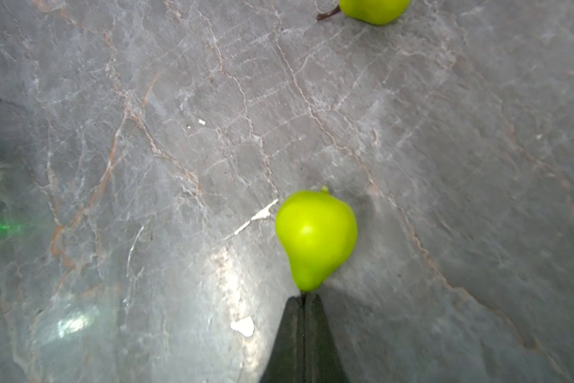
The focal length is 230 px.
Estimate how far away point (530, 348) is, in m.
0.086
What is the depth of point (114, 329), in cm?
10.9
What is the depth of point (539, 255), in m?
0.092
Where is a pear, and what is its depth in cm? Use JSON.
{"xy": [315, 220], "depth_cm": 8.2}
